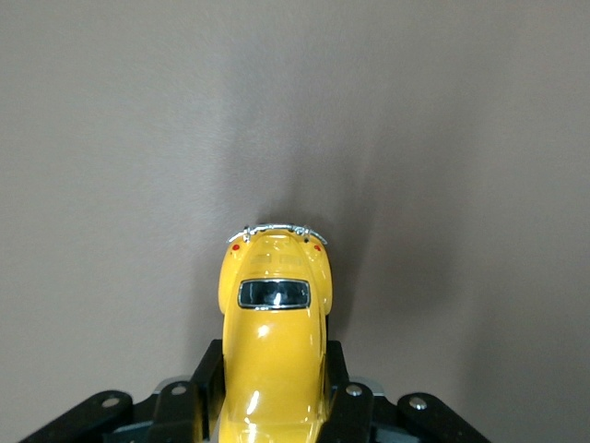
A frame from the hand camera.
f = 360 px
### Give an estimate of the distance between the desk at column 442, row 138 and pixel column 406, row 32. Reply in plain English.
It's about 5.7cm.

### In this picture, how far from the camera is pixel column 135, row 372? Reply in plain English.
Pixel column 135, row 372 sits about 19.5cm away.

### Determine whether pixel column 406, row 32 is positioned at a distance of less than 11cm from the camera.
no

